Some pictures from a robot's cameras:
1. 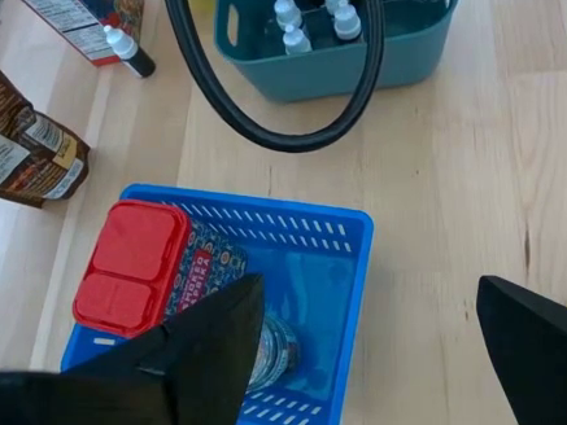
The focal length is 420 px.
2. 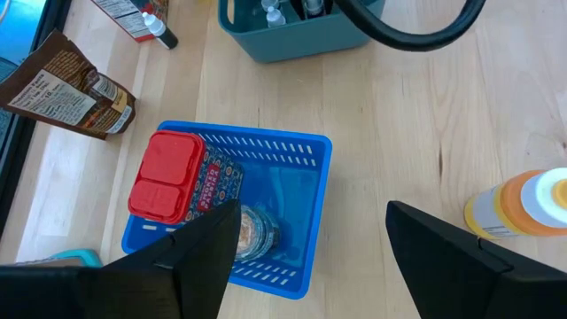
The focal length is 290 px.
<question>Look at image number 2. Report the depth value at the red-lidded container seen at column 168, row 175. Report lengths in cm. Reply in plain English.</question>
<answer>The red-lidded container seen at column 168, row 175 lies at roughly 20.1 cm from the camera.</answer>
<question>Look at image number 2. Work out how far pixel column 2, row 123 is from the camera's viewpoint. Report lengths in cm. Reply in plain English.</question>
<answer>Along the camera's viewing axis, pixel column 2, row 123 is 36.2 cm out.</answer>
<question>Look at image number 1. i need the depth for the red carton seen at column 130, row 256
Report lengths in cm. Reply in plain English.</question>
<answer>The red carton seen at column 130, row 256 lies at roughly 21.3 cm from the camera.</answer>
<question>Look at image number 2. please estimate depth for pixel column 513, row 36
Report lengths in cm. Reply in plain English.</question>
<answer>Pixel column 513, row 36 lies at roughly 25.2 cm from the camera.</answer>
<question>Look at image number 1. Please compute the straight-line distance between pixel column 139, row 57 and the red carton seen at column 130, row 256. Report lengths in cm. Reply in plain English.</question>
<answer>The actual distance between pixel column 139, row 57 and the red carton seen at column 130, row 256 is close to 21.1 cm.</answer>
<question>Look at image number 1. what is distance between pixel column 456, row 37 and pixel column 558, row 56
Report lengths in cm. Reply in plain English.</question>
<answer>In the real scene, pixel column 456, row 37 and pixel column 558, row 56 are separated by 7.1 cm, point to point.</answer>
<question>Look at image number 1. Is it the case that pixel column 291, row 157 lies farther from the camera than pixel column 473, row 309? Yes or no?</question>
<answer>Yes.</answer>
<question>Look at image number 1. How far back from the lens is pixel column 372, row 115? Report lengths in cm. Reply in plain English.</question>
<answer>Pixel column 372, row 115 has a depth from the camera of 29.4 cm.</answer>
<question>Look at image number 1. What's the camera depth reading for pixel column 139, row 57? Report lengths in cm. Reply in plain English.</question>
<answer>The distance from the camera to pixel column 139, row 57 is 35.7 cm.</answer>
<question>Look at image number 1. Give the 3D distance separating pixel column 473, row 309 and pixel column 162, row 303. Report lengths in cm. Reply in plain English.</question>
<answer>Pixel column 162, row 303 lies at a distance from pixel column 473, row 309 of about 16.9 cm.</answer>
